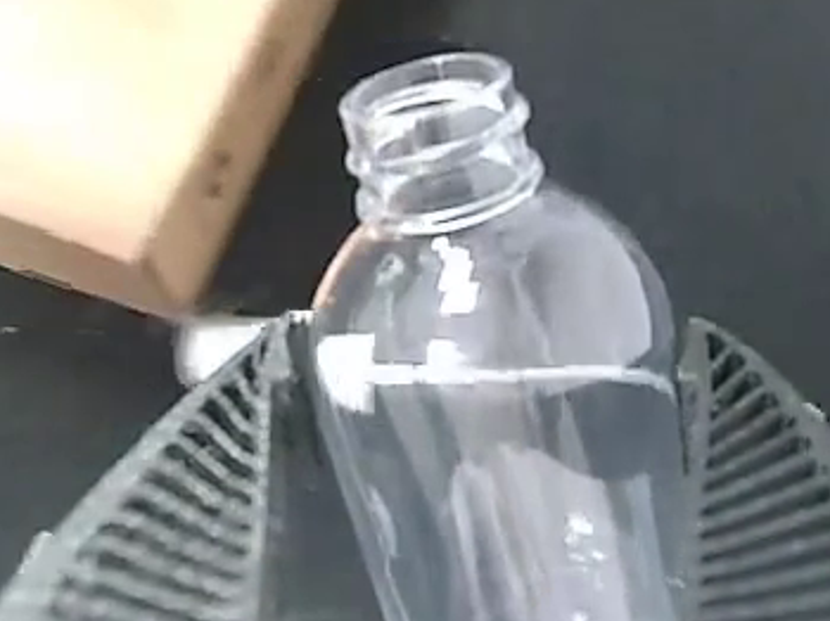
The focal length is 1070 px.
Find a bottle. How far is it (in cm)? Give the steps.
Location: (492, 323)
Endpoints: (322, 423), (675, 399)
Apparent span = √((675 − 322)² + (423 − 399)²) = 354 px
Physical span ≈ 3.9 cm
Distance from the camera = focal length × physical span ÷ apparent span = 1070 × 3.9 ÷ 354 = 11.8 cm
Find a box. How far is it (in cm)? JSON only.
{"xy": [39, 62], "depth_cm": 28.7}
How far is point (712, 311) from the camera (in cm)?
27.7
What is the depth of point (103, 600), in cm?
8.9
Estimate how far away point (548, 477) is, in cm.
11.4
